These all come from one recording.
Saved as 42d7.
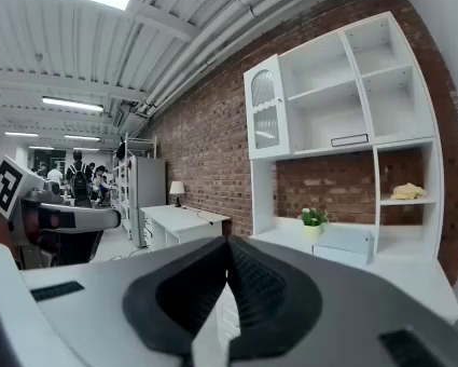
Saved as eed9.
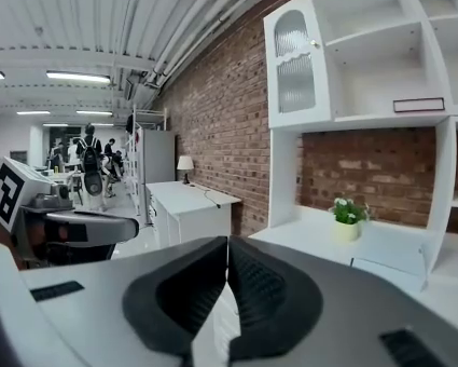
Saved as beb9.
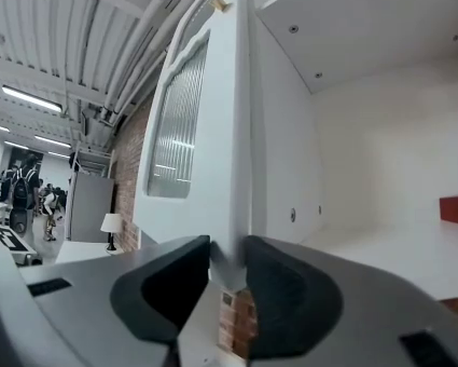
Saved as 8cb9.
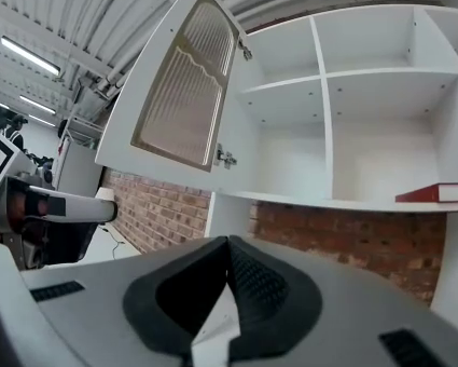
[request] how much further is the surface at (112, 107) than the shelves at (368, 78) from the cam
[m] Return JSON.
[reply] {"estimate_m": 2.18}
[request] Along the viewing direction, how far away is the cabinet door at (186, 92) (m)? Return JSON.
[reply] {"estimate_m": 0.33}
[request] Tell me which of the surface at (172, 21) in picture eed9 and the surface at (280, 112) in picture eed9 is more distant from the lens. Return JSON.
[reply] {"estimate": "surface at (172, 21) in picture eed9"}
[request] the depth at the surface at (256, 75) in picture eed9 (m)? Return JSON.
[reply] {"estimate_m": 1.11}
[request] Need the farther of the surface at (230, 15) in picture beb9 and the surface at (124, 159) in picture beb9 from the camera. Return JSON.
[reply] {"estimate": "surface at (124, 159) in picture beb9"}
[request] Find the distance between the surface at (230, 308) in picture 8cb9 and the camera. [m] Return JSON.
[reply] {"estimate_m": 0.58}
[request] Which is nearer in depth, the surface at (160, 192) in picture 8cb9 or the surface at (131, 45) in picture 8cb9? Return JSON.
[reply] {"estimate": "surface at (160, 192) in picture 8cb9"}
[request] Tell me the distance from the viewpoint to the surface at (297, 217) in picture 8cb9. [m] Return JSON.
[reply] {"estimate_m": 0.60}
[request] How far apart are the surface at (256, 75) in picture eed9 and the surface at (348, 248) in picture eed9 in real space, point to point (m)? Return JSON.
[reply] {"estimate_m": 1.29}
